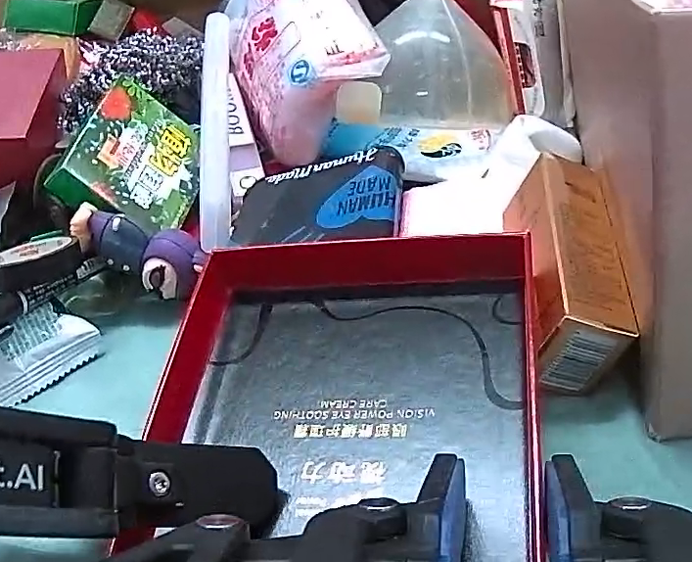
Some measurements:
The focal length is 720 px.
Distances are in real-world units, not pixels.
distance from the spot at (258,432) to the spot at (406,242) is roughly 6.4 cm
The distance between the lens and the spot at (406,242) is 19.6 cm.
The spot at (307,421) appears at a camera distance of 17.4 cm.
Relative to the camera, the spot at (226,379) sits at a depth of 19.2 cm.
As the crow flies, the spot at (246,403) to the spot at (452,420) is 5.4 cm.
